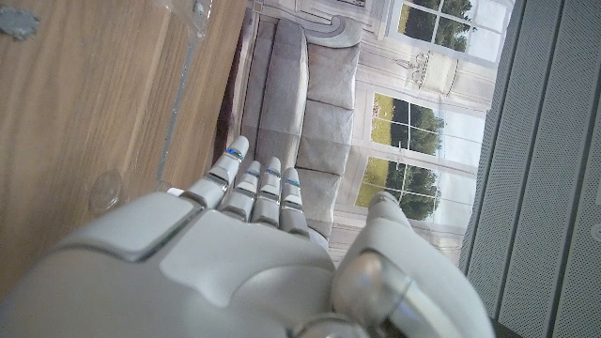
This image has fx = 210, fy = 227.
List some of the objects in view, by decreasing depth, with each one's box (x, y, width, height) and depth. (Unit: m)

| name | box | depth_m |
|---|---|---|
| gray perforated metal panel | [459, 1, 65, 273] | 1.457 |
| gray perforated metal panel | [468, 0, 94, 318] | 1.316 |

